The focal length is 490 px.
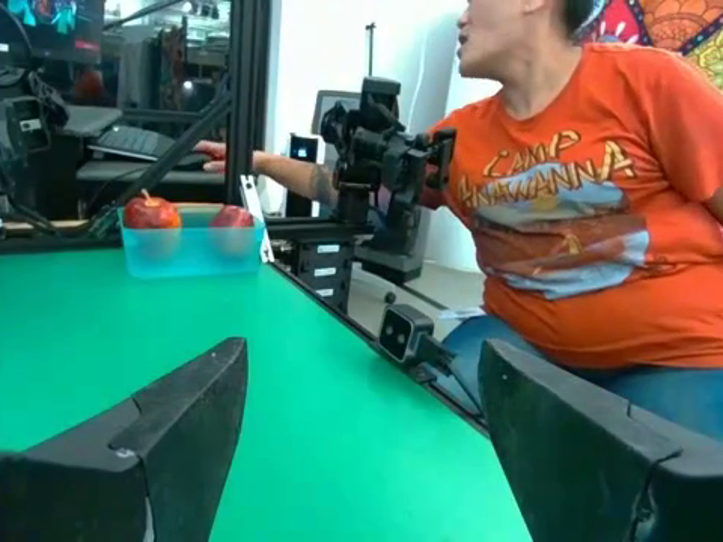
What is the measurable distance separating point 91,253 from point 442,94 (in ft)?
9.804

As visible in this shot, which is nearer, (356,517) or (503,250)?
(356,517)

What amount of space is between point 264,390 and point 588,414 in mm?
366

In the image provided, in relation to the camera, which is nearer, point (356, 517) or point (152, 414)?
point (152, 414)

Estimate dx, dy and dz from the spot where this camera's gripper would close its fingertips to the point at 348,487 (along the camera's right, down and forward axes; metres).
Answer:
(-0.010, 0.124, 0.214)

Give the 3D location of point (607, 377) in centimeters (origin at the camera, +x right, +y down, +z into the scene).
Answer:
(36.5, 15.9, 75.5)

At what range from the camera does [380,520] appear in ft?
0.992

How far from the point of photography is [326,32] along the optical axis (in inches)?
124.24

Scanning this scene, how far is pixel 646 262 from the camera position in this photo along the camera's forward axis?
695 millimetres

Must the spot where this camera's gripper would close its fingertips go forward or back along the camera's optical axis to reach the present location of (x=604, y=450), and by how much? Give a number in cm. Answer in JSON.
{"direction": "back", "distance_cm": 3.8}

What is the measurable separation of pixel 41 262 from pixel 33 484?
688 mm

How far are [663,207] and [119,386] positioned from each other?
2.281ft

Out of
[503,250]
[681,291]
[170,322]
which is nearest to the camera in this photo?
[170,322]

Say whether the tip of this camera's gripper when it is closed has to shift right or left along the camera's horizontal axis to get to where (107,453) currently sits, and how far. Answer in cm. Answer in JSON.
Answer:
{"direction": "left", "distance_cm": 3.0}

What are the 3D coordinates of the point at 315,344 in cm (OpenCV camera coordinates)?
(-4.9, 7.7, 50.8)

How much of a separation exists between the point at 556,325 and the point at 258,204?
1.624 ft

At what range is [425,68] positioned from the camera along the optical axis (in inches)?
126.97

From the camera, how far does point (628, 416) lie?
7.5 centimetres

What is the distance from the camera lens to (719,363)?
681 millimetres

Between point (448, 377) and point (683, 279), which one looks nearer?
point (448, 377)

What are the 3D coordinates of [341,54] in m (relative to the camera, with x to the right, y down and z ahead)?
(-0.140, -1.415, 3.198)

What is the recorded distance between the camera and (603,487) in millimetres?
72

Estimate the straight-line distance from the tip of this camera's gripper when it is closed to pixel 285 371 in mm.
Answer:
352

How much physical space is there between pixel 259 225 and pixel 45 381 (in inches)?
14.12

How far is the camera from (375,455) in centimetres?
36.0

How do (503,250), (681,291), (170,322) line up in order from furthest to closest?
1. (503,250)
2. (681,291)
3. (170,322)

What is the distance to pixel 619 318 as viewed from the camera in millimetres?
716
